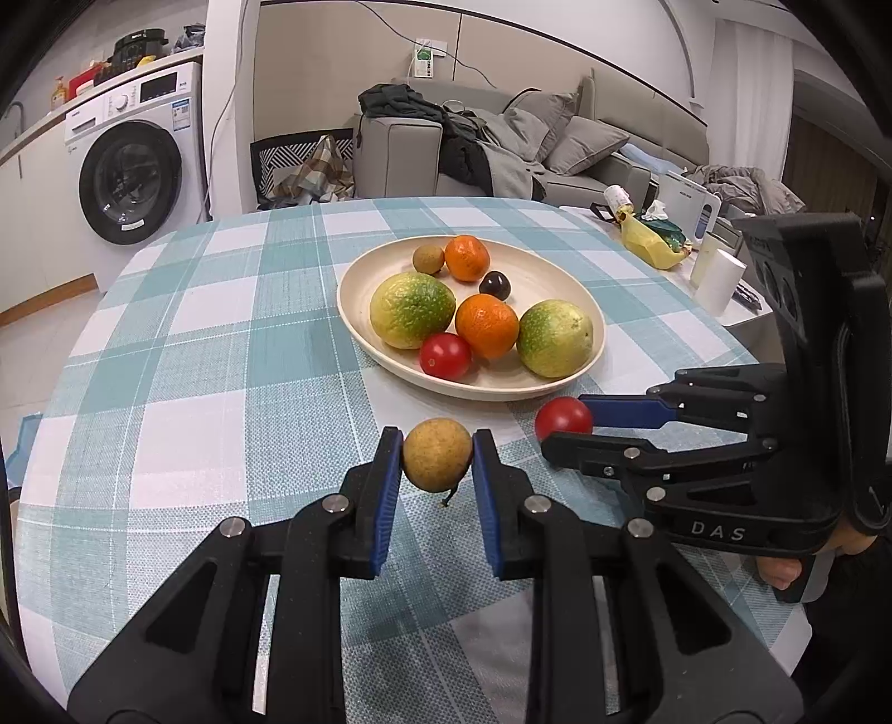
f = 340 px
1. Sorting objects by depth in ascending order, with depth measured from the camera, which comes last, the tomato located at 561,418 or the white cup?
the white cup
2. If some code reports x(the tomato located at 561,418) < x(the white cup) for this photo, which way across the image, left or right, does its x-axis run?
right
3. Which side should I shove the white cup from, left or right, so it slides out of the frame across the more distant side edge?
right
4. Is `depth(the white cup) - depth(the tomato located at 561,418)` negative or positive?
positive
